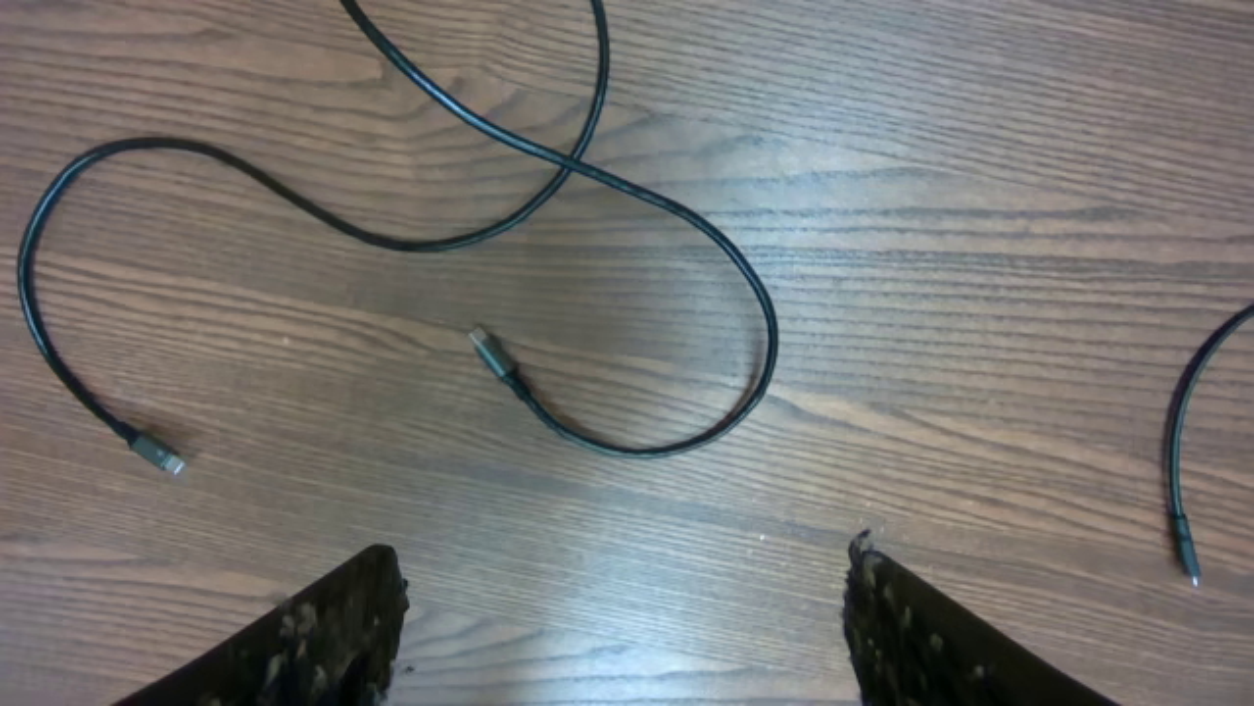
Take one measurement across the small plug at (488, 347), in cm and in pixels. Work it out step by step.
Real span ≈ 2.9 cm
Edges: (476, 330), (510, 376)
Span in the image = √((510 - 476)² + (376 - 330)²) = 57 px
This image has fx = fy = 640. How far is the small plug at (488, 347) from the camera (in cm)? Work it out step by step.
Depth = focal length × real span / span in the image = 640 × 2.9 / 57 = 32.6 cm
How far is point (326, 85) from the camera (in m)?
0.306
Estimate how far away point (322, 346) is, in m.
0.330
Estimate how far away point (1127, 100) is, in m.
0.302
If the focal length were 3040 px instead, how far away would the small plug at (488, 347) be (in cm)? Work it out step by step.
Depth = focal length × real span / span in the image = 3040 × 2.9 / 57 = 154.7 cm
